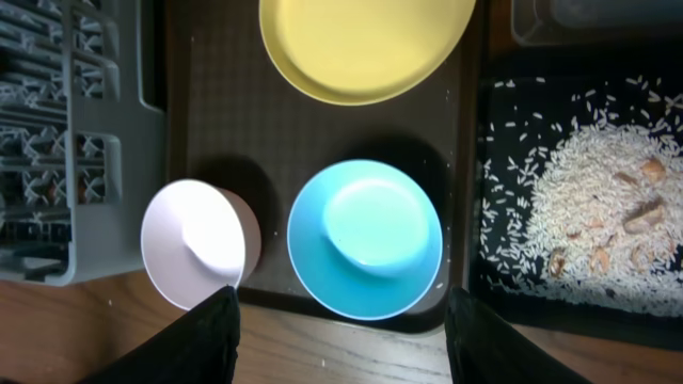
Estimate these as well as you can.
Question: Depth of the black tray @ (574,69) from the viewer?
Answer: ~250 millimetres

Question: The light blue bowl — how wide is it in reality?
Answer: ~122 millimetres

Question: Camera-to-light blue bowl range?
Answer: ~301 millimetres

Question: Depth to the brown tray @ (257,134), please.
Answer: ~339 millimetres

